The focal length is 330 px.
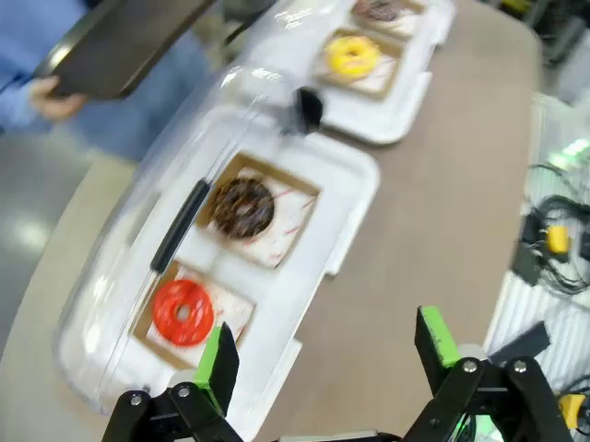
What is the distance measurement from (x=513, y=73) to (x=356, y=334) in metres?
0.804

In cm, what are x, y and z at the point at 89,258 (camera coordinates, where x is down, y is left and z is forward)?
(4.7, 30.4, 45.0)

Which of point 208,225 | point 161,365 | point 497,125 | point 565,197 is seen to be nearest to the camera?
point 161,365

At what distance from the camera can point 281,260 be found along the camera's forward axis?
1.536ft

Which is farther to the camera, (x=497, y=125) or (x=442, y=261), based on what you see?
(x=497, y=125)

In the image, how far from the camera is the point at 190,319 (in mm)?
420

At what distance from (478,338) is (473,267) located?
118 mm

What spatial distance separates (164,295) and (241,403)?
0.179 meters

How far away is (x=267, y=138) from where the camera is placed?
0.537 m

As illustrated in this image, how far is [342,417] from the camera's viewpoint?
0.405m

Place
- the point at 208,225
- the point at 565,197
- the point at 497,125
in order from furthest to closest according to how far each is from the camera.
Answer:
1. the point at 565,197
2. the point at 497,125
3. the point at 208,225

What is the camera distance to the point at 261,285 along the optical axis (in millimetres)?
455

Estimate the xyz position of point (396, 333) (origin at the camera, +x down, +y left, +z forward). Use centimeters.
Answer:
(15.4, -15.7, 45.3)

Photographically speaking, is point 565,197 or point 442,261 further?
point 565,197

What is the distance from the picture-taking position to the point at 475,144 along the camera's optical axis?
587 mm

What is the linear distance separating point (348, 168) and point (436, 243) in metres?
0.190

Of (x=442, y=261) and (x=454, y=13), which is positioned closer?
(x=442, y=261)

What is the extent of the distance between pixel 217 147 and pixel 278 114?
12.1cm

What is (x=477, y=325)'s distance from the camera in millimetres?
459

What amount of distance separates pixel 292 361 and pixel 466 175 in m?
0.448

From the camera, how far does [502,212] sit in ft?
1.760

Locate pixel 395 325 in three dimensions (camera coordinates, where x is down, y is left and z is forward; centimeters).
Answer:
(14.2, -15.6, 45.7)

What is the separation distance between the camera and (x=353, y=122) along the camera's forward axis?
0.554m
